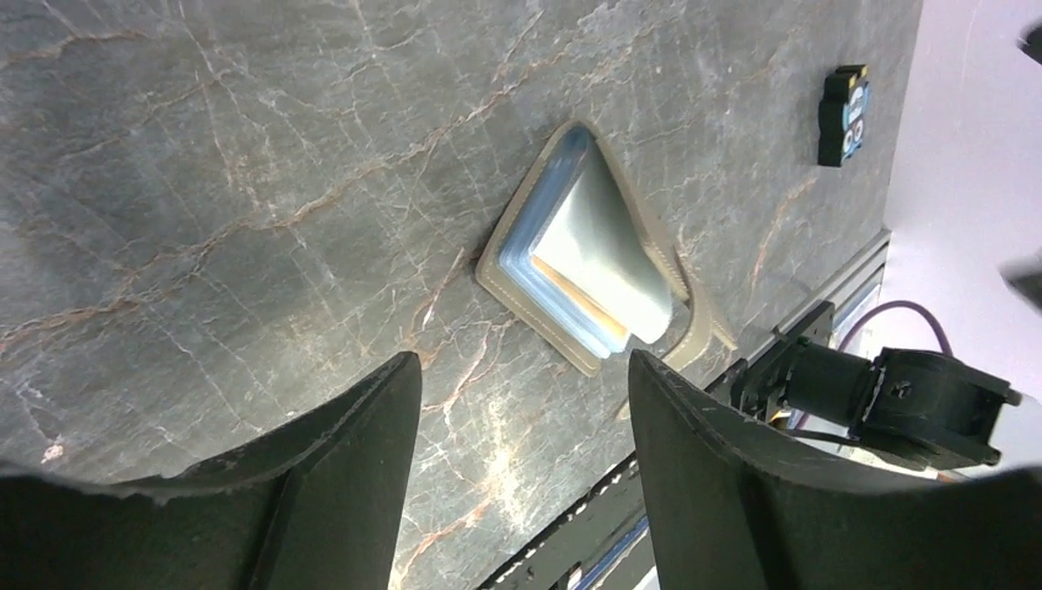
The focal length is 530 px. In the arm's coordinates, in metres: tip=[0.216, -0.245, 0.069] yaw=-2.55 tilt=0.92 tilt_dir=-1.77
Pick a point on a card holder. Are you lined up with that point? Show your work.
Card holder: pixel (565, 316)
Spot straight below the gripper: (404, 311)
Offset right in the picture ~ 0.074 m
Offset up in the picture ~ -0.017 m
Picture right, in the arm's axes = (cos(yaw), sin(yaw)) = (cos(-2.55), sin(-2.55)) = (-0.830, -0.558)
Picture up, in the arm's axes = (-sin(yaw), cos(yaw)) = (0.558, -0.830)
Move = offset right * picture right + offset up * picture up = 0.074 * (-0.830, -0.558) + (-0.017) * (0.558, -0.830) = (-0.071, -0.027) m
Target = tip + move = (0.216, -0.245) + (-0.071, -0.027) = (0.145, -0.272) m
Distance to move = sqrt((-0.071)**2 + (-0.027)**2) = 0.076 m
Lined up (within 0.02 m)? 0.076 >= 0.02, so no
